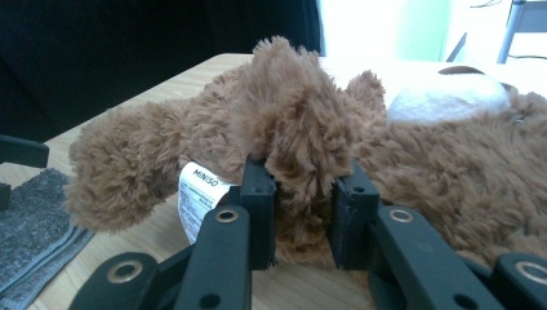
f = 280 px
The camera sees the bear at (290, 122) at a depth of 8.6 cm.
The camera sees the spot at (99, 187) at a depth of 17.5 cm.
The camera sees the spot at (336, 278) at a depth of 18.2 cm.
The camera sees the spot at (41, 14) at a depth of 90.3 cm.
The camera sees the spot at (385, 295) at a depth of 6.6 cm.
